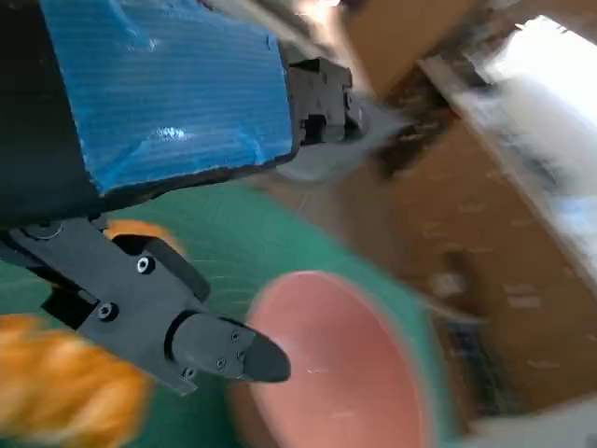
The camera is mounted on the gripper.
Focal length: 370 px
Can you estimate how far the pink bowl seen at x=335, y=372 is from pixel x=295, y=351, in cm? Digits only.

5.0

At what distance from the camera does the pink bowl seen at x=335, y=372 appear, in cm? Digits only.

39.5

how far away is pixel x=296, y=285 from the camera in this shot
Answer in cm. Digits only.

35.6

